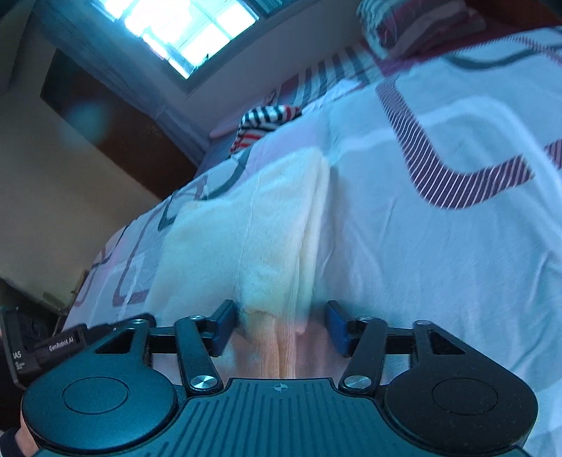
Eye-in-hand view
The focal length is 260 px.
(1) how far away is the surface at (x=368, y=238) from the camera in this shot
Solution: 0.164 m
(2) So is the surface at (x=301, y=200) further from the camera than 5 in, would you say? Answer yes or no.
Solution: yes
